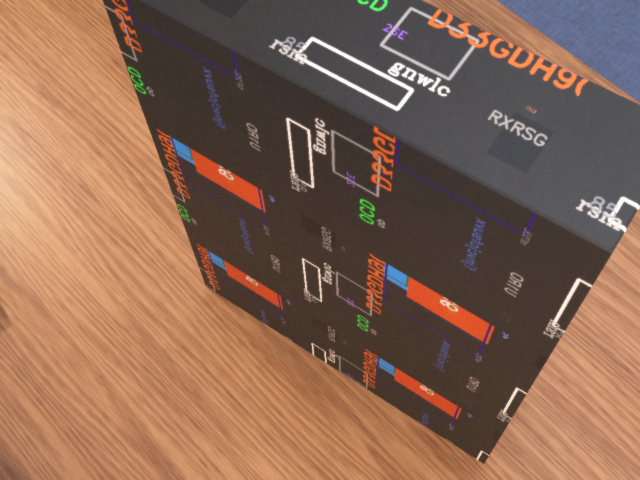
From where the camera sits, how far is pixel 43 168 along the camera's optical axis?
594 mm

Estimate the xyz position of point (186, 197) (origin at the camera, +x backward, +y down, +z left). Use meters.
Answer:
(-0.437, -0.021, 0.067)

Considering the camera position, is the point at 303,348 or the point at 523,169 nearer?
the point at 523,169

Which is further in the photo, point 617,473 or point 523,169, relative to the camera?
point 617,473

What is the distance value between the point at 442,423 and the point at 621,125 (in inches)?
9.85

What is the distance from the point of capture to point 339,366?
20.14 inches

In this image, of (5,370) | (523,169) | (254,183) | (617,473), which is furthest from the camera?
(5,370)

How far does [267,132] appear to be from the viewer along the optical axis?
1.064ft

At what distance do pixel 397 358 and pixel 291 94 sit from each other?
0.190 metres

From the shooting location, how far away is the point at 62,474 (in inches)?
19.61

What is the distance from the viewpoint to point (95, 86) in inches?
24.60

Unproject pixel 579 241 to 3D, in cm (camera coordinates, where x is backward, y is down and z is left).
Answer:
(-25.7, 0.0, -7.7)

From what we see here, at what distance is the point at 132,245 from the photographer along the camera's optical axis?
1.853 feet

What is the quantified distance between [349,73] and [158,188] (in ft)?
1.060

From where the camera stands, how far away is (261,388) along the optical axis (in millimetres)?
518

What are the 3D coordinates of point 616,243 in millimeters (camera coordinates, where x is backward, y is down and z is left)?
(-253, 1, -87)

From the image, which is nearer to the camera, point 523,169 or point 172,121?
point 523,169

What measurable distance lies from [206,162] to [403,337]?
12.3cm

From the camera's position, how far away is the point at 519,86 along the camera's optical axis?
280 mm

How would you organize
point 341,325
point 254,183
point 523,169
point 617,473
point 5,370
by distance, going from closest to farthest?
point 523,169 < point 254,183 < point 341,325 < point 617,473 < point 5,370

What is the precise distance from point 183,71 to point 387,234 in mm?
99

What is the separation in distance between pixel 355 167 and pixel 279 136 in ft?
0.113

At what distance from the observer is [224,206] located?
414 mm
